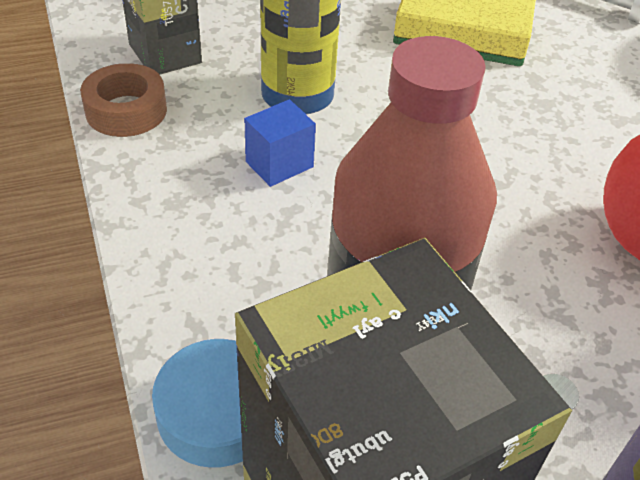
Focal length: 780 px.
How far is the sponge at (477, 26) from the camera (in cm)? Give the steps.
Physical size: about 9.4 cm
Edges: (396, 16), (530, 33)
Apparent size = sqrt((530 - 396)^2 + (33 - 16)^2) = 135 px
Distance = focal length * physical size / apparent size = 780 * 9.4 / 135 = 54.3 cm
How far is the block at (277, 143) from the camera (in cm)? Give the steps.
Physical size: about 4.7 cm
Edges: (245, 157), (315, 128)
Apparent size = sqrt((315 - 245)^2 + (157 - 128)^2) = 76 px
Distance = focal length * physical size / apparent size = 780 * 4.7 / 76 = 48.2 cm
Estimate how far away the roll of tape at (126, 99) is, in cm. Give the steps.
Physical size: about 5.0 cm
Edges: (83, 106), (164, 93)
Apparent size = sqrt((164 - 83)^2 + (106 - 93)^2) = 82 px
Distance = focal length * physical size / apparent size = 780 * 5.0 / 82 = 47.6 cm
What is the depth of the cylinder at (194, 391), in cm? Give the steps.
Physical size: about 5.4 cm
Edges: (192, 344), (199, 465)
Apparent size = sqrt((199 - 192)^2 + (465 - 344)^2) = 121 px
Distance = focal length * physical size / apparent size = 780 * 5.4 / 121 = 34.8 cm
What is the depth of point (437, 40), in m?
0.26
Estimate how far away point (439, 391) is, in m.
0.23
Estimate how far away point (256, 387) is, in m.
0.25
